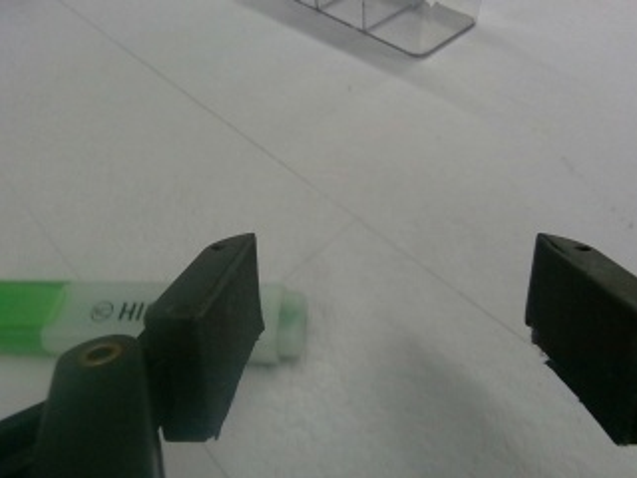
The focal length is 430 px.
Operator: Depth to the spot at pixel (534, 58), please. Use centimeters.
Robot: Looks like 23.6 centimeters.
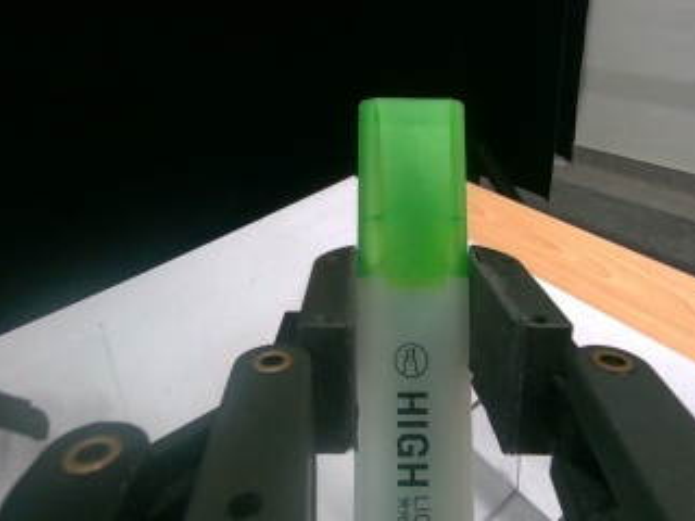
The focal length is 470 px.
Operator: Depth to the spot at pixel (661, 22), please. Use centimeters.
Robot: Looks like 126.7 centimeters.
